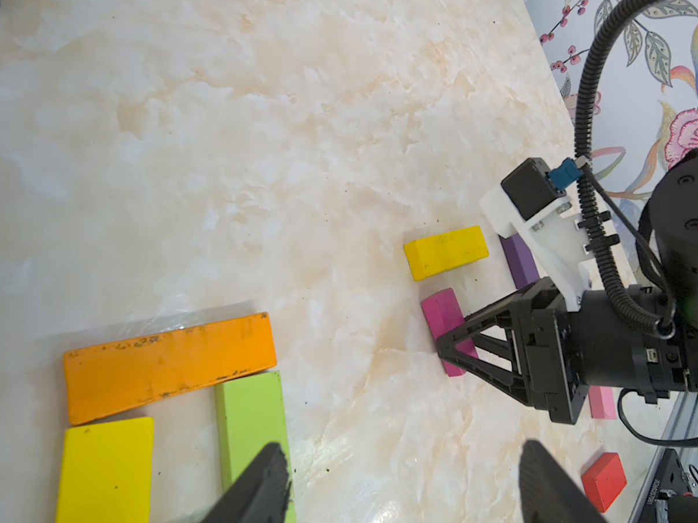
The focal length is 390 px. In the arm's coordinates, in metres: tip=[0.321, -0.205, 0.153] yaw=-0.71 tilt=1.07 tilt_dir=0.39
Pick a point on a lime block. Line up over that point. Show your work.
Lime block: pixel (253, 423)
Where the gripper would land: (234, 452)
Gap right in the image ≈ 0.007 m
Gap up in the image ≈ 0.012 m
Image right, in the arm's axes = (cos(yaw), sin(yaw)) = (cos(-0.71), sin(-0.71)) = (0.758, -0.652)
Image up, in the arm's axes = (-sin(yaw), cos(yaw)) = (0.652, 0.758)
Move = gap right * image right + gap up * image up = 0.007 * (0.758, -0.652) + 0.012 * (0.652, 0.758) = (0.013, 0.005) m
Goal = tip + move = (0.321, -0.205) + (0.013, 0.005) = (0.334, -0.200) m
Distance to move = sqrt(0.013^2 + 0.005^2) = 0.014 m
Lined up already (within 0.02 m)? 0.014 < 0.02, so yes
